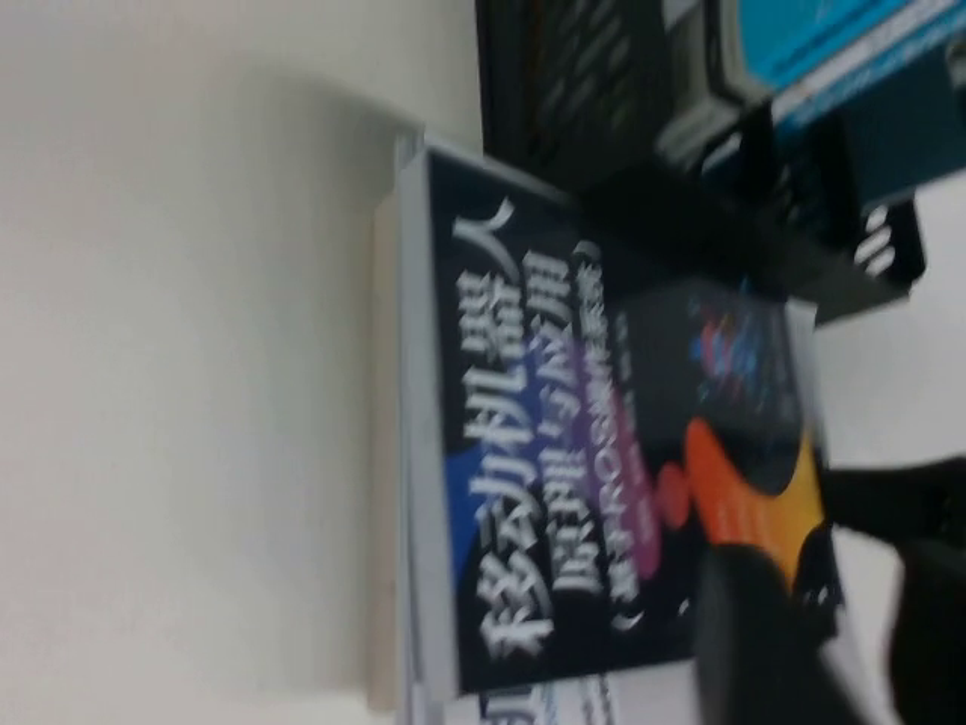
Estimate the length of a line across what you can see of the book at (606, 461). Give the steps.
True span ≈ 18.7 cm
Opposite edges: (581, 216), (628, 676)
Span in pixels = sqrt((628 - 581)^2 + (676 - 216)^2) = 462 px
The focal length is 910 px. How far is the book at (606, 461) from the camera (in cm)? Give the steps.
Distance = focal length * true span / span in pixels = 910 * 18.7 / 462 = 36.8 cm
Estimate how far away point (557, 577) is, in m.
0.321
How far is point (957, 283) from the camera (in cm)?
84.8
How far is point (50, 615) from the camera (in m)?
0.257
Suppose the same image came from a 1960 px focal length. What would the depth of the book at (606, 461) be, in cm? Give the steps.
Distance = focal length * true span / span in pixels = 1960 * 18.7 / 462 = 79.3 cm
